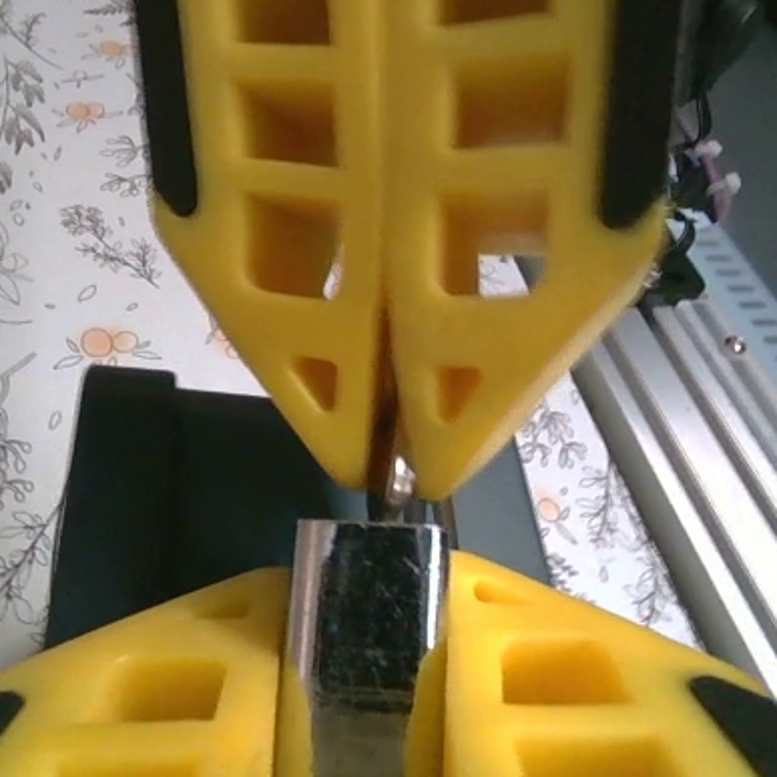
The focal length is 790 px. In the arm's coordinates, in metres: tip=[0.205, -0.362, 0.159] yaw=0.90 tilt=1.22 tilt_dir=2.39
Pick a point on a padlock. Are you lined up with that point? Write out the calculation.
Padlock: at (372, 695)
Going straight down, the gripper lands at: (353, 598)
Gap right in the picture: about -0.003 m
Gap up in the picture: about -0.016 m
Picture right, in the arm's axes = (cos(yaw), sin(yaw)) = (cos(0.90), sin(0.90)) = (0.622, 0.783)
Picture up, in the arm's axes = (-sin(yaw), cos(yaw)) = (-0.783, 0.622)
Move = gap right * picture right + gap up * picture up = -0.003 * (0.622, 0.783) + (-0.016) * (-0.783, 0.622) = (0.011, -0.012) m
Goal = tip + move = (0.205, -0.362) + (0.011, -0.012) = (0.216, -0.374) m
Distance to move = sqrt(0.011^2 + (-0.012)^2) = 0.016 m
Lined up (within 0.02 m)? 0.016 < 0.02, so yes
